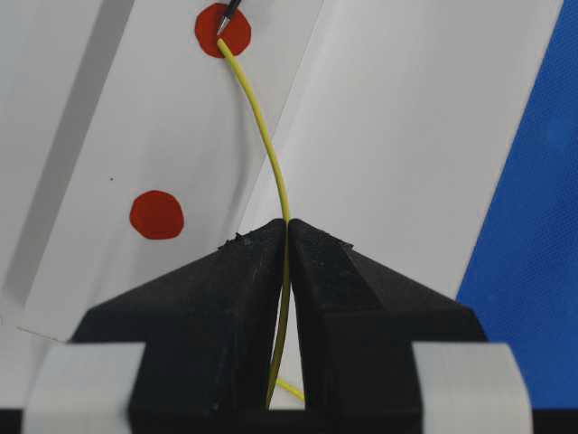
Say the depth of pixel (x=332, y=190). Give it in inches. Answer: 8.2 in or so.
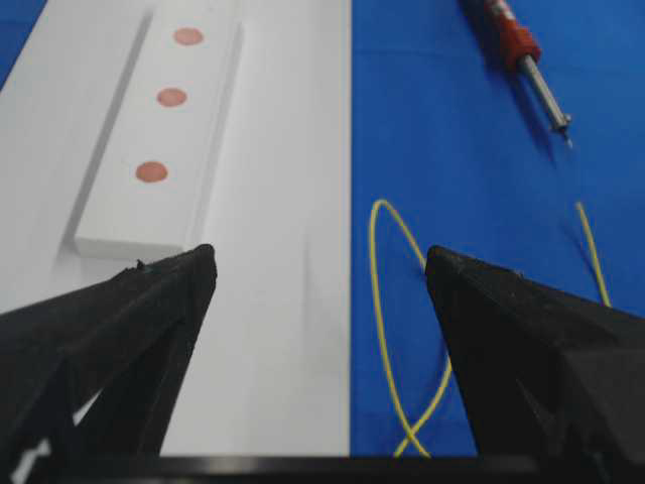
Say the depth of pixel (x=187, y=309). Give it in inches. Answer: 5.3 in or so.
